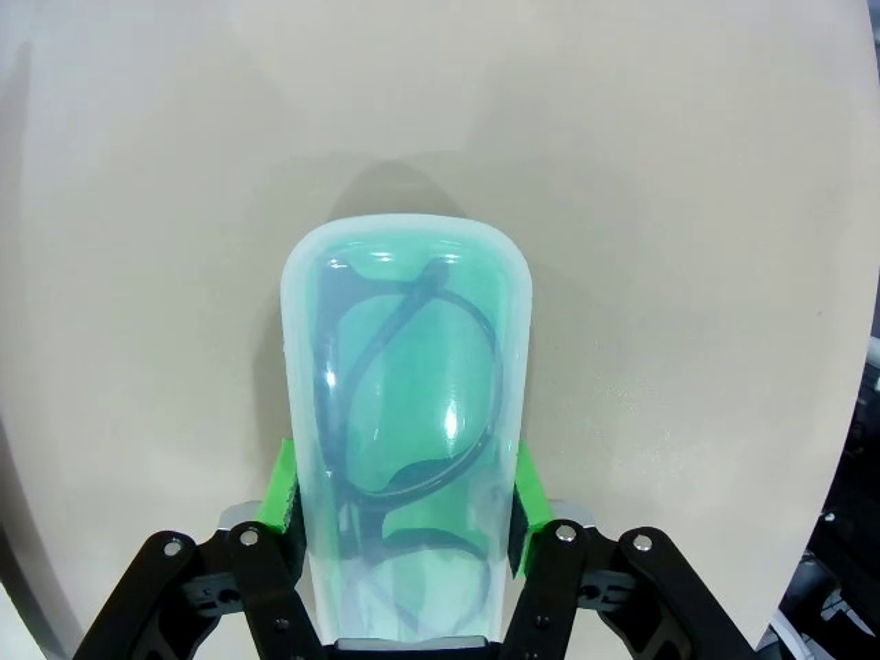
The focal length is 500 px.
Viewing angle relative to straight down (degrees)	15°
